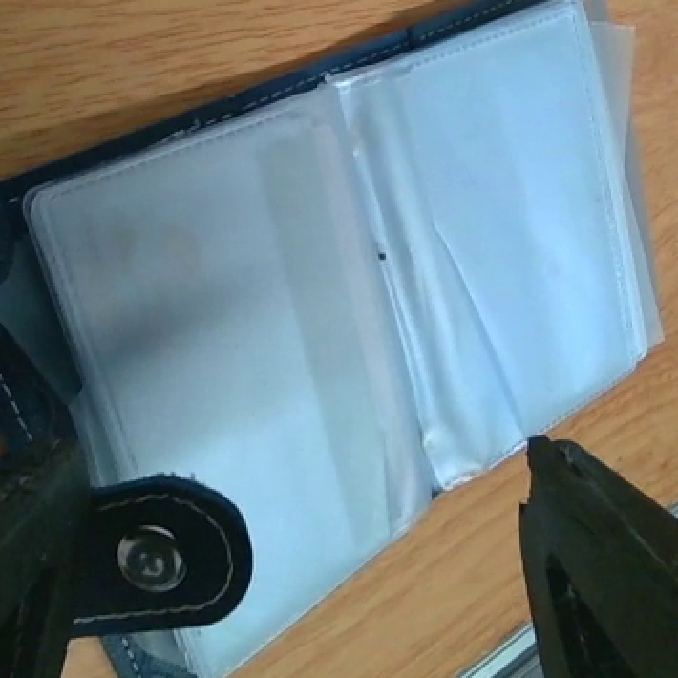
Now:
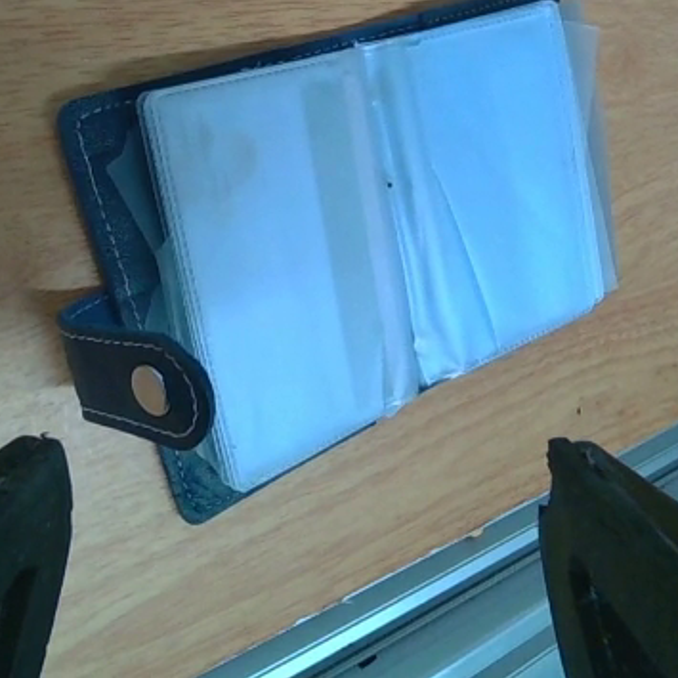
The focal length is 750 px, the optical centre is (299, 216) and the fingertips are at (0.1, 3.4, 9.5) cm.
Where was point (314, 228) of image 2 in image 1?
[285, 330]
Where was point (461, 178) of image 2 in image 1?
[471, 233]
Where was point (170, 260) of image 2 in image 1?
[90, 410]
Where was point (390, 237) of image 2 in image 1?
[387, 321]
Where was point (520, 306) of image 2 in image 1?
[549, 375]
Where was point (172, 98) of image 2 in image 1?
[71, 196]
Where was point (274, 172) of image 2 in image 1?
[224, 269]
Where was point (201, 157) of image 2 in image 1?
[120, 268]
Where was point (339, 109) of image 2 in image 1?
[309, 173]
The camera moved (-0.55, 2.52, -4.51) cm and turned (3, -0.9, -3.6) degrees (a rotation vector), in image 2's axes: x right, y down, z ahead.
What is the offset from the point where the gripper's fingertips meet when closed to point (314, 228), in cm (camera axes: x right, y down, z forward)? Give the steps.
Same point in image 1: (285, 330)
Lens distortion: small
Without the rotation = (285, 330) rotated by (-3, 0.9, 3.6) degrees = (288, 370)
Parallax in y = 370 - 228 = 142 px
Pixels from centre = 370 - 216 = 154 px
Depth = (focal length * move down - pixels from centre * move ahead) / parallax = (750 * 2.52 - 154 * (-4.51)) / 142 = (1890 - (-694.54)) / 142 = 2584.54 / 142 = 18.2 cm
Right of the camera = (x - centre x) * depth / focal length = (314 - 299) * 18.2 / 750 = 0.4 cm
Down from the camera = (y - centre y) * depth / focal length = (228 - 216) * 18.2 / 750 = 0.3 cm
From the fingertips = (right, down, depth) - fingertips = (0.4, 0.3, 18.2) - (0.1, 3.4, 9.5) = (0.3, -3.1, 8.7) cm
Between the fingers? no
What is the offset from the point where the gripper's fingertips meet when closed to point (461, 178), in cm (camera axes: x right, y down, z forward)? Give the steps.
Same point in image 1: (471, 233)
Lens distortion: small
Without the rotation = (471, 233) rotated by (-3, 0.9, 3.6) degrees = (481, 284)
Parallax in y = 284 - 178 = 106 px
Pixels from centre = 284 - 216 = 68 px
Depth = (focal length * move down - pixels from centre * move ahead) / parallax = (750 * 2.52 - 68 * (-4.51)) / 106 = (1890 - (-306.68)) / 106 = 2196.68 / 106 = 20.7 cm
Right of the camera = (x - centre x) * depth / focal length = (461 - 299) * 20.7 / 750 = 4.5 cm
Down from the camera = (y - centre y) * depth / focal length = (178 - 216) * 20.7 / 750 = -1.0 cm
From the fingertips = (right, down, depth) - fingertips = (4.5, -1.0, 20.7) - (0.1, 3.4, 9.5) = (4.4, -4.4, 11.2) cm
Between the fingers? no
